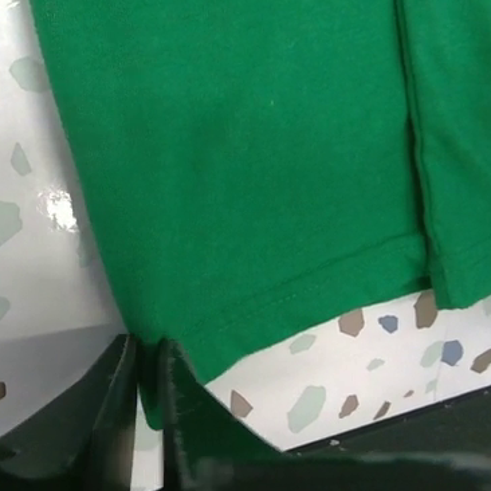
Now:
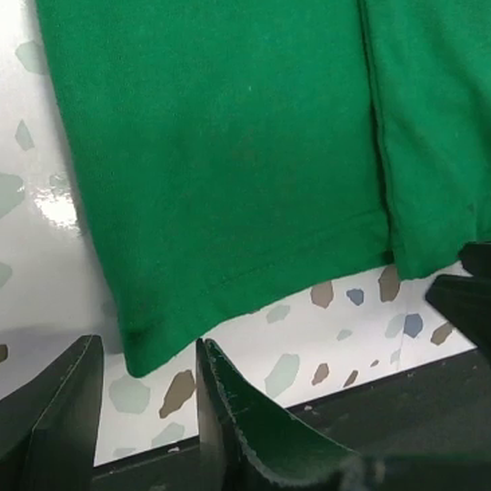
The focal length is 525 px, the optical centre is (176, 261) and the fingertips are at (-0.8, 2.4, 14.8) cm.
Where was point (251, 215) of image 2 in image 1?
[273, 240]
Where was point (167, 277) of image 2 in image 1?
[179, 310]
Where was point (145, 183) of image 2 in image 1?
[155, 209]
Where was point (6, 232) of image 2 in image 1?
[2, 264]
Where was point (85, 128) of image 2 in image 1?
[91, 149]
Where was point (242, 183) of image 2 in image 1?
[262, 206]
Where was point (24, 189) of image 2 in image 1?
[22, 218]
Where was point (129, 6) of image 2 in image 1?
[138, 14]
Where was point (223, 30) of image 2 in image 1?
[242, 38]
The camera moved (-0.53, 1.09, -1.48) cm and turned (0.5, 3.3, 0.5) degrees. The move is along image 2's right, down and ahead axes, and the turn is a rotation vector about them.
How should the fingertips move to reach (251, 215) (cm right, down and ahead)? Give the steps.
Match in image 1: (273, 240)
Lens distortion: small
Without the rotation = (273, 240) rotated by (-0.5, -3.3, -0.5) degrees = (242, 244)
Disparity in y = 244 − 215 = 29 px
Pixels from centre = 244 − 261 = -17 px
Depth = (focal length × move down − pixels from centre × move ahead) / disparity = (525 × 1.09 − (-17) × (-1.48)) / 29 = (572.25 − 25.16) / 29 = 547.09 / 29 = 18.9 cm
Right of the camera = (x − centre x) × depth / focal length = (251 − 176) × 18.9 / 525 = 2.7 cm
Down from the camera = (y − centre y) × depth / focal length = (215 − 261) × 18.9 / 525 = -1.7 cm
Offset = (right, down, depth) − fingertips = (2.7, -1.7, 18.9) − (-0.8, 2.4, 14.8) = (3.5, -4.1, 4.1) cm
Between the fingers? no
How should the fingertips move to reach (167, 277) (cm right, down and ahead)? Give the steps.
Match in image 1: (179, 310)
Lens distortion: small
Without the rotation = (179, 310) rotated by (-0.5, -3.3, -0.5) degrees = (149, 315)
Disparity in y = 315 − 277 = 38 px
Pixels from centre = 315 − 261 = 54 px
Depth = (focal length × move down − pixels from centre × move ahead) / disparity = (525 × 1.09 − 54 × (-1.48)) / 38 = (572.25 − (-79.92)) / 38 = 652.17 / 38 = 17.2 cm
Right of the camera = (x − centre x) × depth / focal length = (167 − 176) × 17.2 / 525 = -0.3 cm
Down from the camera = (y − centre y) × depth / focal length = (277 − 261) × 17.2 / 525 = 0.5 cm
Offset = (right, down, depth) − fingertips = (-0.3, 0.5, 17.2) − (-0.8, 2.4, 14.8) = (0.5, -1.9, 2.4) cm
Between the fingers? no
